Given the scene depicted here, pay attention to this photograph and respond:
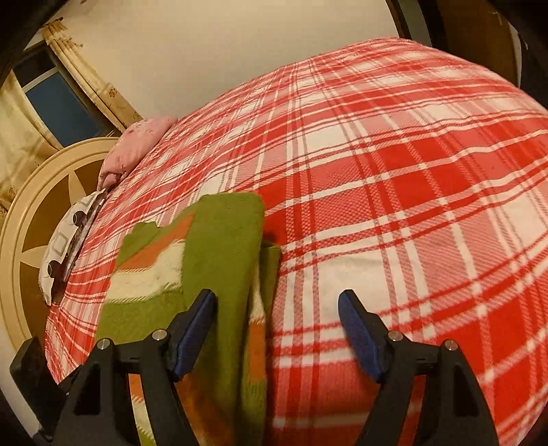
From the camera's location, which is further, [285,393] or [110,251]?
[110,251]

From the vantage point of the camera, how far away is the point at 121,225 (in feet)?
1.315

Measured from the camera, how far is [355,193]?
0.514 feet

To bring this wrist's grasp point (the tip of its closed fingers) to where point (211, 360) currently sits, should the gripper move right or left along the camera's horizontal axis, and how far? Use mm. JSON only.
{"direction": "left", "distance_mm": 37}

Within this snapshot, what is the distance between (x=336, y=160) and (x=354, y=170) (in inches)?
1.00

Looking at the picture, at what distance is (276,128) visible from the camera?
291mm

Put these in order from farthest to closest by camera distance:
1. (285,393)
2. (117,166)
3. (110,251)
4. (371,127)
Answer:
(117,166) > (110,251) > (371,127) > (285,393)

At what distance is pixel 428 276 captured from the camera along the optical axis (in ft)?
0.321

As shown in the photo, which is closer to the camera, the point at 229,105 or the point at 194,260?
the point at 194,260

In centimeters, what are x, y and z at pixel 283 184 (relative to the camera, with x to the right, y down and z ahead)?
(0.9, -5.0, 20.1)

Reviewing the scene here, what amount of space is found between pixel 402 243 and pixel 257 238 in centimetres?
9.6

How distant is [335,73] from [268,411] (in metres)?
0.598

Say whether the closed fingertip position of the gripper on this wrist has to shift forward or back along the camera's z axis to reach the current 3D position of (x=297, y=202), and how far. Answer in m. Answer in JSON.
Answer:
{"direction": "forward", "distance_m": 0.049}

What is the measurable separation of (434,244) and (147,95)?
1799 mm

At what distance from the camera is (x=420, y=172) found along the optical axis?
0.138 meters

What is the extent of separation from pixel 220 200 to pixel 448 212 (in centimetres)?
17.7

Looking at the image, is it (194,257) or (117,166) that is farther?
(117,166)

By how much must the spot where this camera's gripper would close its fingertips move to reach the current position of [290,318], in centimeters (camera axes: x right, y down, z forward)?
(0.9, 1.5, -0.4)

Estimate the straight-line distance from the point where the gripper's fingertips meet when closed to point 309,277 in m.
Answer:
0.025

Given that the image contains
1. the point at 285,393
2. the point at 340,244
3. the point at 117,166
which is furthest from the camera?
the point at 117,166

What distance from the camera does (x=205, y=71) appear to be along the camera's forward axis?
3.201ft

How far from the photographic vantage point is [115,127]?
1.129 m

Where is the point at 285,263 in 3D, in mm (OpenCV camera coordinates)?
(8, 20, 150)

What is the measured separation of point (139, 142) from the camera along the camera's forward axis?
89.7 cm

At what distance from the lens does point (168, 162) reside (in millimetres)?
493

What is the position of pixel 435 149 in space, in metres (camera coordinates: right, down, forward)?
(0.152, -0.082, 0.142)

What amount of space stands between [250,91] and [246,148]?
1.626 ft
